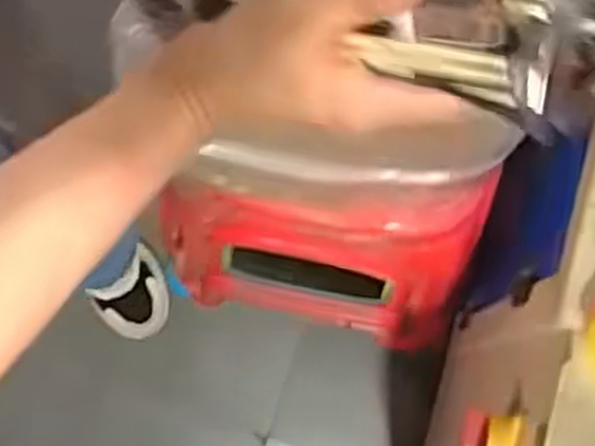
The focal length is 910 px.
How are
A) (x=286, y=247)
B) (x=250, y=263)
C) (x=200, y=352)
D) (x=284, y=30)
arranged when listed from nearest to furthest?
(x=284, y=30) → (x=286, y=247) → (x=250, y=263) → (x=200, y=352)

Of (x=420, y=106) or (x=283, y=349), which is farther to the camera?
(x=283, y=349)

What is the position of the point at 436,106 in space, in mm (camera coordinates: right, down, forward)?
(55, -46, 358)

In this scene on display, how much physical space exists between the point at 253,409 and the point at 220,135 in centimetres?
72.9

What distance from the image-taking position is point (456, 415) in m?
1.075

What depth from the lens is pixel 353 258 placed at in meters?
0.822

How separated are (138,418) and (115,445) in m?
0.046

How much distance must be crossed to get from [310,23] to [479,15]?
0.066 meters

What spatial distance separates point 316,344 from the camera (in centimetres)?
125.8

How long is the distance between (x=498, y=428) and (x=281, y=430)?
1.932 ft

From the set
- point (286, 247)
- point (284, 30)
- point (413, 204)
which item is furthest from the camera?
point (286, 247)

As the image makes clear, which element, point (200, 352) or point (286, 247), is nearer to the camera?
point (286, 247)

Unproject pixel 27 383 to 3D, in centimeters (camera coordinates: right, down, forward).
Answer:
(-37.3, 22.1, 127.5)

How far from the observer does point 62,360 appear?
50.42 inches

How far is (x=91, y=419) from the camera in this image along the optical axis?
1.266m

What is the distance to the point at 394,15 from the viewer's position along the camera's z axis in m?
0.336

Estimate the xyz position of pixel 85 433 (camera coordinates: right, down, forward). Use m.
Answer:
(-0.289, 0.286, 1.262)

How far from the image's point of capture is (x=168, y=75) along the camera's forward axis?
1.207 feet

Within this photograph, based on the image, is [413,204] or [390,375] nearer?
[413,204]

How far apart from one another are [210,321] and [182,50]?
0.945 metres

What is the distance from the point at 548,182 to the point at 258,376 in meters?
0.467

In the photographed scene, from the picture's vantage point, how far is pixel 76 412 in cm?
126.7

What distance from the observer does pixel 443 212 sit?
74.5 centimetres
